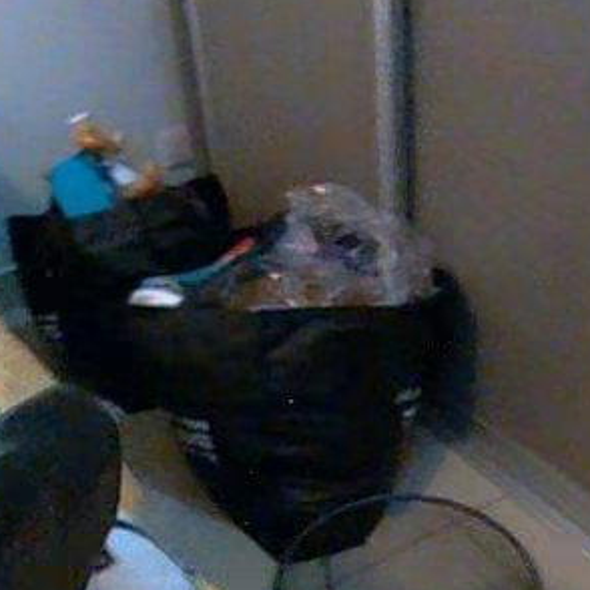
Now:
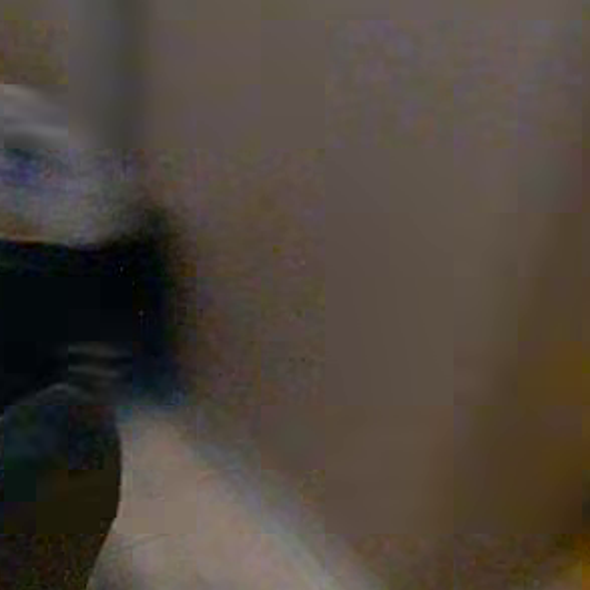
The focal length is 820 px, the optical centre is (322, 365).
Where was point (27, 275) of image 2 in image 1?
[359, 334]
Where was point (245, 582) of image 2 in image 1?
[564, 582]
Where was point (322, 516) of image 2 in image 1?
out of view
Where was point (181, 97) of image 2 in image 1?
[464, 175]
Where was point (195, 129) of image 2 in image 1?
[479, 199]
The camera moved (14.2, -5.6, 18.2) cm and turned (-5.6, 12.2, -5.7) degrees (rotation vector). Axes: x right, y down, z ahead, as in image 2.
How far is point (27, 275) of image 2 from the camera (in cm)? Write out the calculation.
In image 1: (359, 334)
Lens distortion: small
Without the rotation = (359, 334) rotated by (5.6, -12.2, 5.7) degrees = (190, 247)
Shift in x = 190 - 27 = 163 px
Pixels from centre = 190 - 322 = -132 px
Depth = (focal length * move right - pixels from centre * move ahead) / shift = (820 * 14.2 - (-132) * 18.2) / 163 = (11644 - (-2402.4)) / 163 = 14046.4 / 163 = 86.2 cm
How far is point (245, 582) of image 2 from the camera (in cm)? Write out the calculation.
In image 1: (564, 582)
Lens distortion: small
Without the rotation = (564, 582) rotated by (5.6, -12.2, 5.7) degrees = (363, 505)
Shift in x = 363 - 245 = 118 px
Pixels from centre = 363 - 322 = 41 px
Depth = (focal length * move right - pixels from centre * move ahead) / shift = (820 * 14.2 - 41 * 18.2) / 118 = (11644 - 746.2) / 118 = 10897.8 / 118 = 92.4 cm
